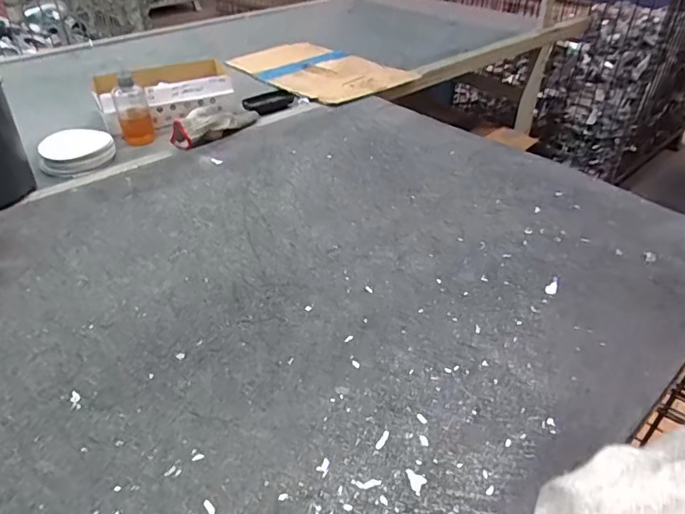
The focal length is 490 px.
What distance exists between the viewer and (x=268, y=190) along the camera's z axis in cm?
79.0

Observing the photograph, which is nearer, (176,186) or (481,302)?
(481,302)

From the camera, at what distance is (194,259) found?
652 mm

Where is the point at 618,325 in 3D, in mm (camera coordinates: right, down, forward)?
(309, 76, 554)

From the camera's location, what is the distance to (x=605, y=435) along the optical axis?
1.460 ft

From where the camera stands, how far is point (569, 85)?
228.2cm

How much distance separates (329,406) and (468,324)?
19.1 cm

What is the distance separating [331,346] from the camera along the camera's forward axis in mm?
531

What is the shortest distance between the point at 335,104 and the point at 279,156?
0.280 m

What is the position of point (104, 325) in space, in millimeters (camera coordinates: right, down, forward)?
(-268, 76, 556)

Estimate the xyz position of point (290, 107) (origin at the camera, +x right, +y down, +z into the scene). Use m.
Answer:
(-0.117, -0.336, 1.112)

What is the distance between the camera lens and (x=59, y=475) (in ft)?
1.362

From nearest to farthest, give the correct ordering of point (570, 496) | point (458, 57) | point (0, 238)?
point (570, 496) → point (0, 238) → point (458, 57)

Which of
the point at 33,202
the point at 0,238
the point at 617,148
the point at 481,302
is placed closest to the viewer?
the point at 481,302

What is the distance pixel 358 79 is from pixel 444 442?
101.0 centimetres

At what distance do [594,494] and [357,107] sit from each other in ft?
3.072

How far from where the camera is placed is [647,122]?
2.343 m

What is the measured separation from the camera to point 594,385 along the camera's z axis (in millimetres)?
489

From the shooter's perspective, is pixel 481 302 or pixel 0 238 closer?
pixel 481 302

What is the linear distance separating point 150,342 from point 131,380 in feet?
0.170

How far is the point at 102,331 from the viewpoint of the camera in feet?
1.797

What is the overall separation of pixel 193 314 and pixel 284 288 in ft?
0.365

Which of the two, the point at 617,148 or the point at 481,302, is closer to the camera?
the point at 481,302
